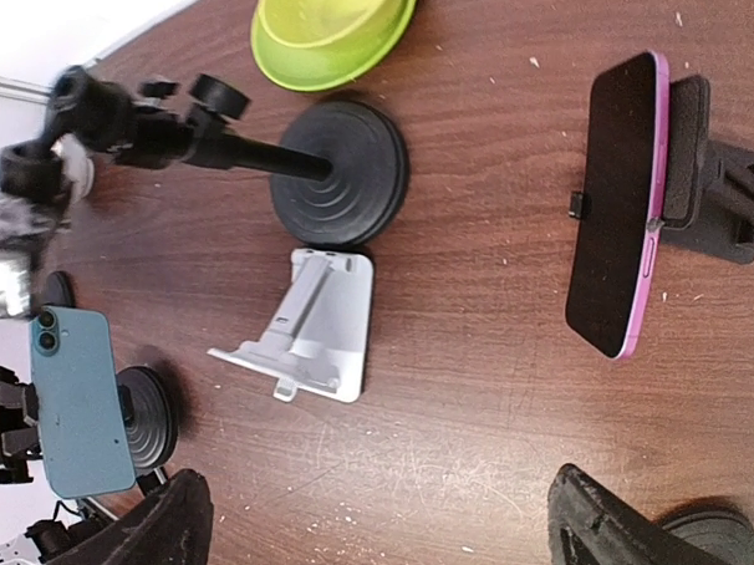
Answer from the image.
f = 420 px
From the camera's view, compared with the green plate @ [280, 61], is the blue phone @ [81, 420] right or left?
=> left
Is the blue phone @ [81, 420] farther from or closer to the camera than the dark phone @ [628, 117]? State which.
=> farther
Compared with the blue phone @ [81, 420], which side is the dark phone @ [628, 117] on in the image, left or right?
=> right
